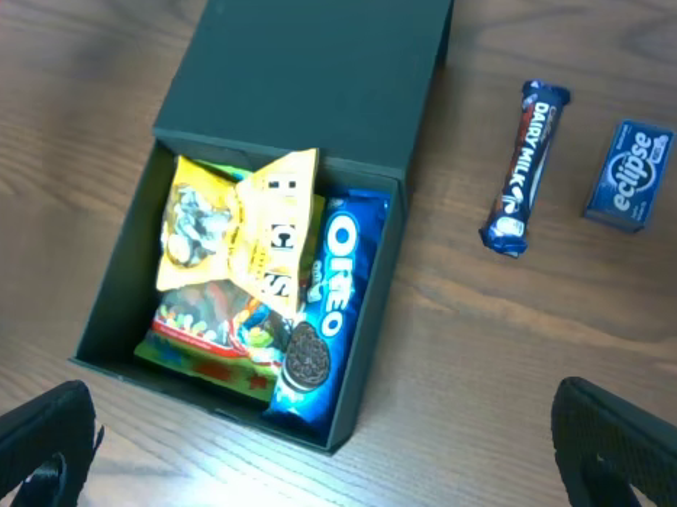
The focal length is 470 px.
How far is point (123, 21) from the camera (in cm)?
51.7
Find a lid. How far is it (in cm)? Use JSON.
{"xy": [312, 57], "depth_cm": 35.6}
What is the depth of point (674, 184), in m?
0.350
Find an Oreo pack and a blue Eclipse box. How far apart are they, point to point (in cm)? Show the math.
Oreo pack: at (302, 404), depth: about 31.3 cm
Blue Eclipse box: at (621, 202), depth: about 33.3 cm
Difference across the image: about 26.5 cm
Depth difference = 33.3 - 31.3 = 2.0 cm
Total distance = sqrt(difference across the image^2 + depth difference^2) = sqrt(26.5^2 + 2.0^2) = 26.6 cm
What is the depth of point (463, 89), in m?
0.408
